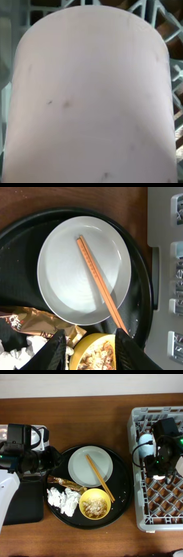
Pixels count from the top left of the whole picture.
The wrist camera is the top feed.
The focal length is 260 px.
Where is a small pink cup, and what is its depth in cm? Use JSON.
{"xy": [89, 114], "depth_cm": 7.6}
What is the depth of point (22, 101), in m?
0.088
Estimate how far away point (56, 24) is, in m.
0.096
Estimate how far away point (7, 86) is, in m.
0.155
